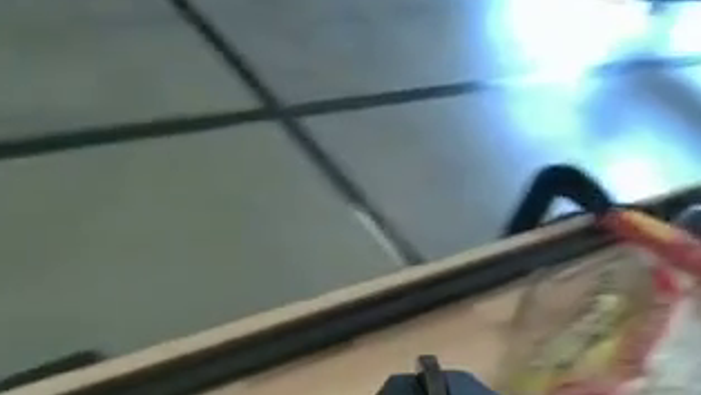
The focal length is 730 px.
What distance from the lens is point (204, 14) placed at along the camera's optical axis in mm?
2899

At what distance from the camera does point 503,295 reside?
0.586m

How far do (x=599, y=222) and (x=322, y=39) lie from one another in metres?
2.431

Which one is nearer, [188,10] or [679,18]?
[188,10]

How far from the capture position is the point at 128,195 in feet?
6.368

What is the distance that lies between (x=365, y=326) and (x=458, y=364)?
74mm

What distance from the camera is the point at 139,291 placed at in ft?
5.501

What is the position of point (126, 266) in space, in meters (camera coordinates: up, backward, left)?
(-0.167, -1.727, 0.533)

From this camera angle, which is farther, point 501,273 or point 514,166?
point 514,166

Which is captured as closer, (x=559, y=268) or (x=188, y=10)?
(x=559, y=268)

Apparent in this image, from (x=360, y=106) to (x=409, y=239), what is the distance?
2.356 feet

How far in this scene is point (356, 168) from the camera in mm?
2311

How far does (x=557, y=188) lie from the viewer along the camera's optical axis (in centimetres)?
70.2

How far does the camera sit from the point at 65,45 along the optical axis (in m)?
2.462

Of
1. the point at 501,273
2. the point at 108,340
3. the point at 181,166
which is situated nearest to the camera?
the point at 501,273

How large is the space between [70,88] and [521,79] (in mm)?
1847

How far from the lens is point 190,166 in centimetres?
210.7

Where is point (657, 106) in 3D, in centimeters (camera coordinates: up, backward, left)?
(41.4, -333.3, -140.6)

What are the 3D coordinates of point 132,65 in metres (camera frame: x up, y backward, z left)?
(0.427, -2.468, 0.717)

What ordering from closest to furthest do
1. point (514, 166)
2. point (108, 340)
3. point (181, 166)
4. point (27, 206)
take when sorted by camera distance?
point (108, 340)
point (27, 206)
point (181, 166)
point (514, 166)

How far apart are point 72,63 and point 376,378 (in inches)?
85.68

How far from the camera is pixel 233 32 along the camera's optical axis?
2845 millimetres

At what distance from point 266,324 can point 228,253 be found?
55.12 inches
